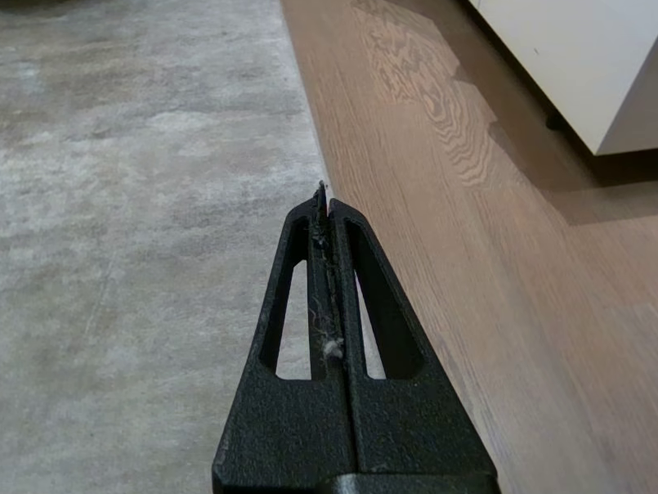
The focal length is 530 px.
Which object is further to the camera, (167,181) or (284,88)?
(284,88)

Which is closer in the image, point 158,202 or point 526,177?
point 158,202

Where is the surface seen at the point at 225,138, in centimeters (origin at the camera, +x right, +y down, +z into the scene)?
(-23.7, -24.3, 116.6)

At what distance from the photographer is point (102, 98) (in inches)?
48.94

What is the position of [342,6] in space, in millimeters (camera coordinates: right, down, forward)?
(36, -720, 1583)

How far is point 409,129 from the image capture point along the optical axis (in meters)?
1.214

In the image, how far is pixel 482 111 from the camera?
49.93 inches

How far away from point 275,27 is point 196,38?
0.745 ft

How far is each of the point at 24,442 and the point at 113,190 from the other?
516 millimetres

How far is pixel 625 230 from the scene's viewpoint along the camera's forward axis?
1041mm

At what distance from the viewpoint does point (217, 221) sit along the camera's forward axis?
100.2 centimetres

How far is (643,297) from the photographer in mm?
943

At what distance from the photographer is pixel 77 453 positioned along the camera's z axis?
711 millimetres

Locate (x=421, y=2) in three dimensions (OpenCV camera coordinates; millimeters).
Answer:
(273, -740, 1616)

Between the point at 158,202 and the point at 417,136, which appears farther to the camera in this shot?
the point at 417,136

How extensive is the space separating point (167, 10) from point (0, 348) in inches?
45.20

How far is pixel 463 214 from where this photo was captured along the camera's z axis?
1047 millimetres

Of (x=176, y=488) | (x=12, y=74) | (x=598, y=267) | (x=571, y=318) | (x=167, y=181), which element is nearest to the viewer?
(x=176, y=488)

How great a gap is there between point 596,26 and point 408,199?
1.425 feet

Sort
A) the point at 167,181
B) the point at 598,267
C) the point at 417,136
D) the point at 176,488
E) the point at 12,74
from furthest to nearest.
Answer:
the point at 12,74, the point at 417,136, the point at 167,181, the point at 598,267, the point at 176,488

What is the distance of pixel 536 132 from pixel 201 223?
2.540 feet

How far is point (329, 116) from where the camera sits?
1230mm

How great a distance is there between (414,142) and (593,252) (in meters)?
0.419
